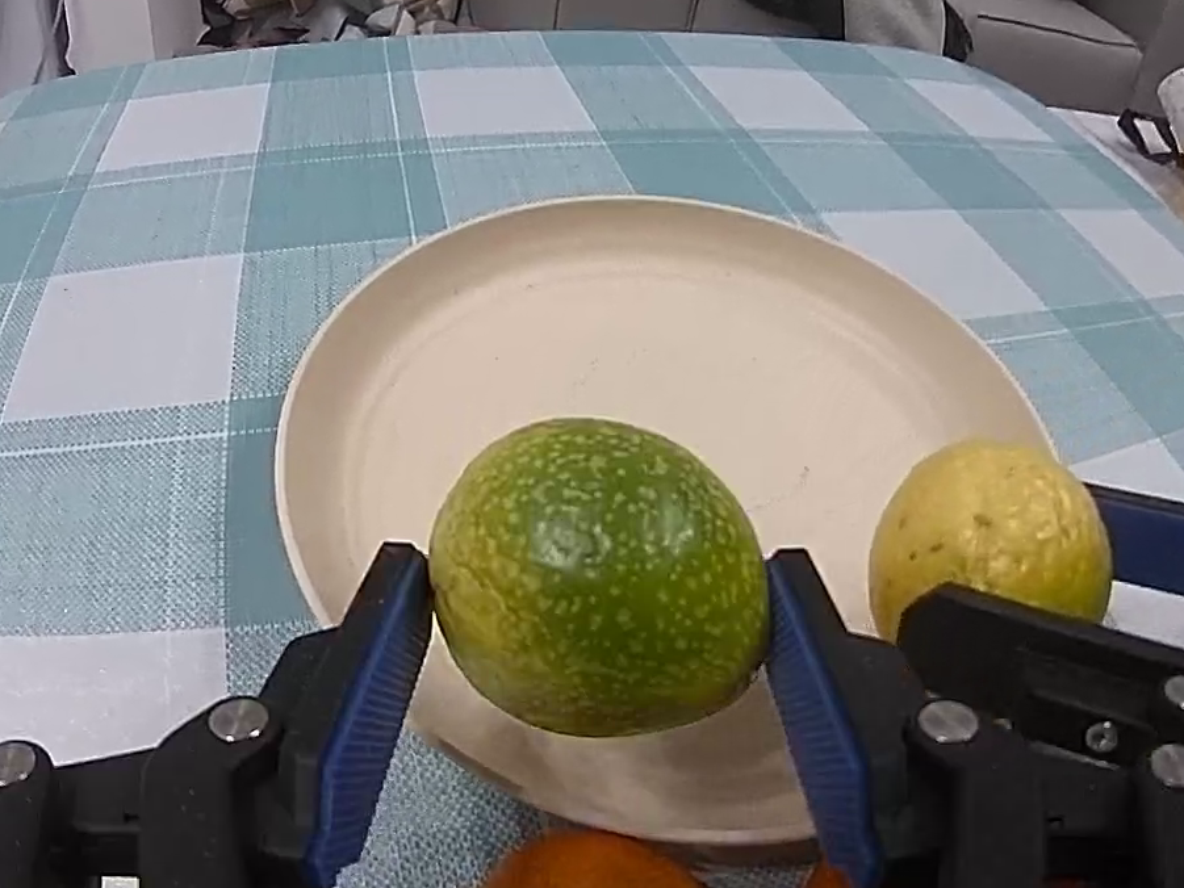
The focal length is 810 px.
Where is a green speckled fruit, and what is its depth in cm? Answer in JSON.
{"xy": [599, 579], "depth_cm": 9.7}
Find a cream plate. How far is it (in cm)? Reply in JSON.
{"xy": [616, 334], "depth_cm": 24.2}
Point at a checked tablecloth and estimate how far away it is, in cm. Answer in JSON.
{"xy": [91, 347], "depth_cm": 22.0}
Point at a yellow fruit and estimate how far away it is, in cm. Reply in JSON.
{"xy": [991, 537], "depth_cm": 11.7}
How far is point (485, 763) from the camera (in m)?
0.124
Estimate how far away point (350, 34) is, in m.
1.300
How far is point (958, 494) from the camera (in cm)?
12.5
